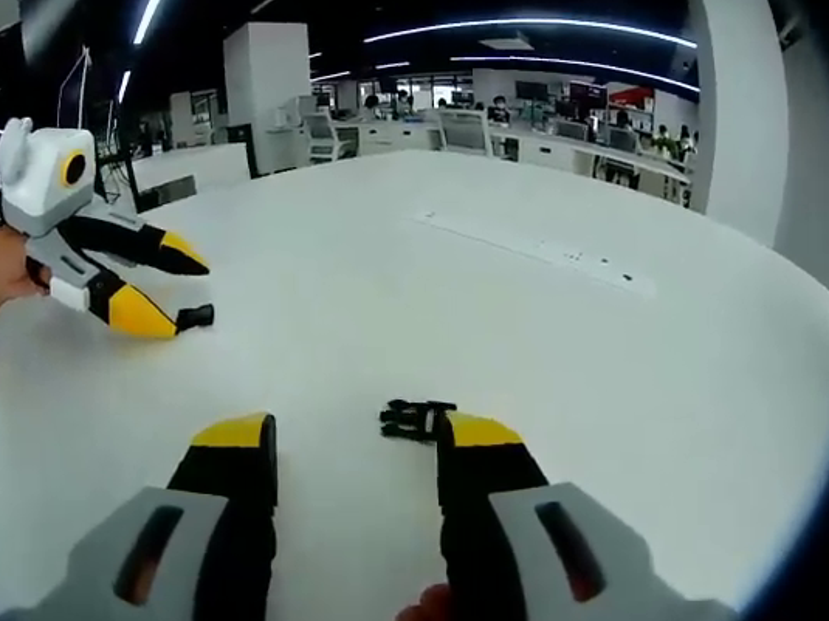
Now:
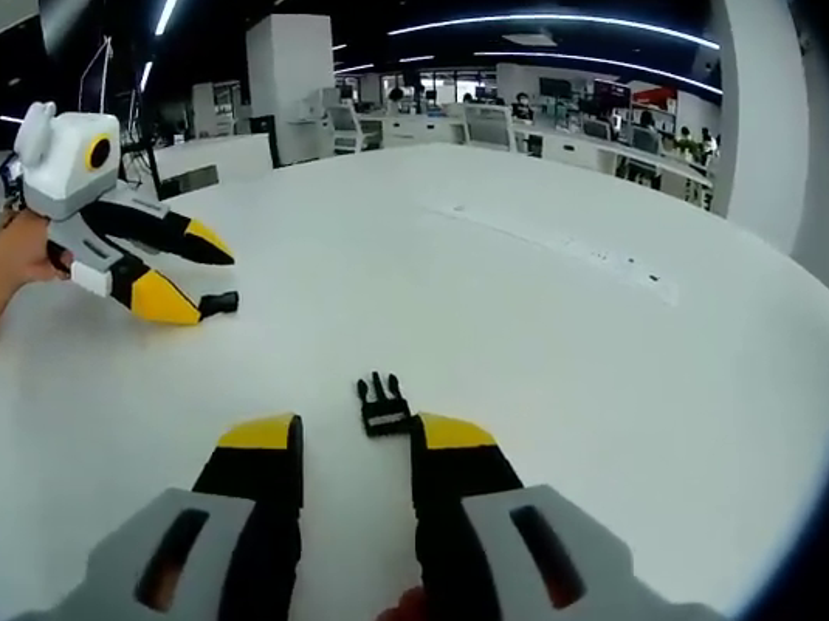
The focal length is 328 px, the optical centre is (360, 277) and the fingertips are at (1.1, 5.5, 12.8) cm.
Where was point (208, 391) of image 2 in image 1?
[187, 400]
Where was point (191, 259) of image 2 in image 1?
[167, 270]
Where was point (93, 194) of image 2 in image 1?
[69, 210]
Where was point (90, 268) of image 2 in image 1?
[68, 284]
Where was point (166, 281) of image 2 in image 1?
[142, 295]
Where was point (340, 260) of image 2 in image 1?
[314, 270]
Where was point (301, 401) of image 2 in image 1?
[277, 407]
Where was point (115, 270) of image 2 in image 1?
[92, 285]
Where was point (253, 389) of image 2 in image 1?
[230, 397]
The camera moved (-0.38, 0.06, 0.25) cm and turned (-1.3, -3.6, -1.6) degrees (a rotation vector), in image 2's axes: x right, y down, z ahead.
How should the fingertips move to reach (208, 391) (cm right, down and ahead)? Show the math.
Same point in image 1: (187, 400)
Lens distortion: too large to triangulate
Depth ~ 14.9 cm
Right of the camera ~ -7.8 cm
Down from the camera ~ 5.9 cm
From the fingertips = (right, down, depth) - fingertips = (-7.8, 5.9, 14.9) - (1.1, 5.5, 12.8) = (-8.9, 0.4, 2.1) cm
Between the fingers? no
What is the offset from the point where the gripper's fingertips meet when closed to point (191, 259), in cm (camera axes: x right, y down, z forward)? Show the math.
Same point in image 1: (167, 270)
Lens distortion: too large to triangulate
Depth ~ 24.8 cm
Right of the camera ~ -14.1 cm
Down from the camera ~ -1.5 cm
From the fingertips = (right, down, depth) - fingertips = (-14.1, -1.5, 24.8) - (1.1, 5.5, 12.8) = (-15.2, -7.0, 12.0) cm
Between the fingers? no
